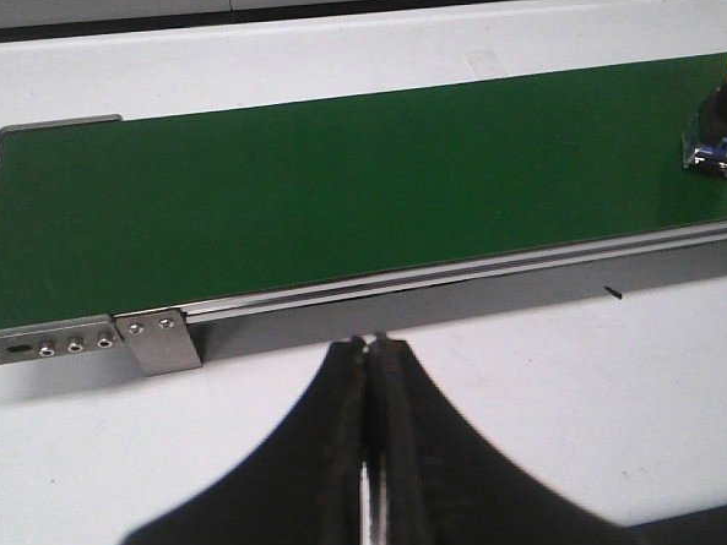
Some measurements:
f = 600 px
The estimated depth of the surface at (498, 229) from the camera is 354 mm.
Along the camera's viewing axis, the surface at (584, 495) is 341 mm out.
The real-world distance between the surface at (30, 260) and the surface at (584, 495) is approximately 332 mm.
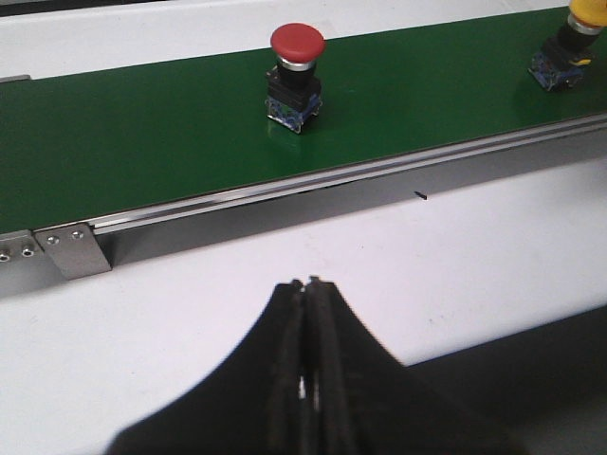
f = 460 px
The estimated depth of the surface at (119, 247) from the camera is 380 mm.
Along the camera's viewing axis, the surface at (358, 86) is 410 mm out.
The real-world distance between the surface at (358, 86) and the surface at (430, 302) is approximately 194 mm.
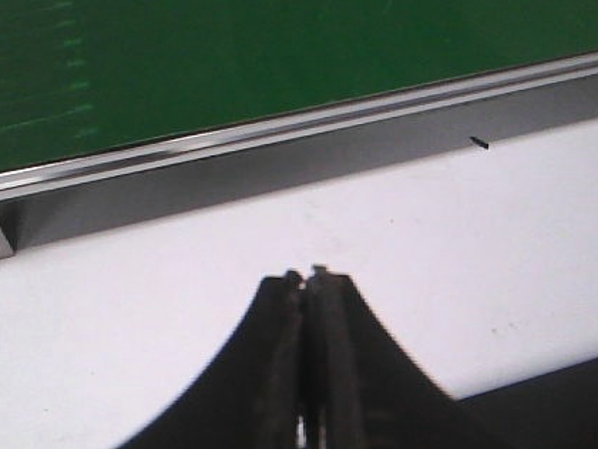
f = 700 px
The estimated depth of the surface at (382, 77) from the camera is 362 mm.
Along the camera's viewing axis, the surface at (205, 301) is 371 mm out.
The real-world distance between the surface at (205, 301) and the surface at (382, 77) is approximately 149 mm.
